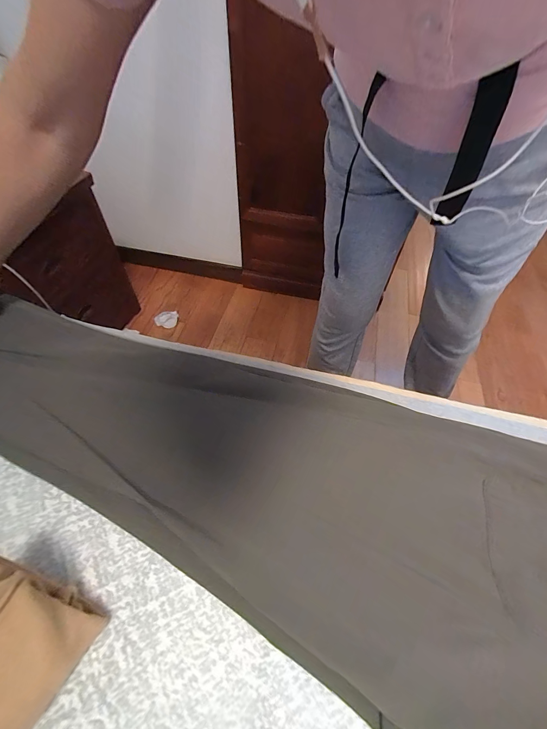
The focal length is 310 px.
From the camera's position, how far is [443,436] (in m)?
0.390

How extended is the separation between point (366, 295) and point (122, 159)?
0.937 metres

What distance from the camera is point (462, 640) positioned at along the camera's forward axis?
28.4cm

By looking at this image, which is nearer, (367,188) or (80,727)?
(80,727)

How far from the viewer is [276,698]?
0.857 feet

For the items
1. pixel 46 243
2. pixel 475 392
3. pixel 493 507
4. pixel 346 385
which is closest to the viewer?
pixel 493 507

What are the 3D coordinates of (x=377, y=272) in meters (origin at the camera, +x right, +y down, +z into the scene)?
(0.203, -0.180, 0.604)

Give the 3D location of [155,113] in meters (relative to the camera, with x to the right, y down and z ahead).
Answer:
(-0.406, -0.864, 1.069)

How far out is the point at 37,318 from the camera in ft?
1.521

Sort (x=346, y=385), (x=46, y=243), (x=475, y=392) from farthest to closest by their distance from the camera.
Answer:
(x=475, y=392)
(x=46, y=243)
(x=346, y=385)

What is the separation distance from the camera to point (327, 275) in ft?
2.092

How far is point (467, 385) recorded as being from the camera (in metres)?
1.144

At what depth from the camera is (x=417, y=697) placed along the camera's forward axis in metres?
0.256

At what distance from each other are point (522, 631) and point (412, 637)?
105 millimetres

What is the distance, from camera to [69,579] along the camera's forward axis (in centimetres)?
31.0

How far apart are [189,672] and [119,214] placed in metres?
1.164

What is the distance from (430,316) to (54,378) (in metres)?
0.739

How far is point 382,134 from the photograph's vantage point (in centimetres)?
41.1

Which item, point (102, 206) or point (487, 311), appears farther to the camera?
point (102, 206)

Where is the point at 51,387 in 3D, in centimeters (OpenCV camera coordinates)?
(-33.2, 3.4, 46.5)

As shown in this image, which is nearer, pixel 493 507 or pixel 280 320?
pixel 493 507

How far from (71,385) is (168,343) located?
155mm

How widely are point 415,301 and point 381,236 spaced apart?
3.167 feet
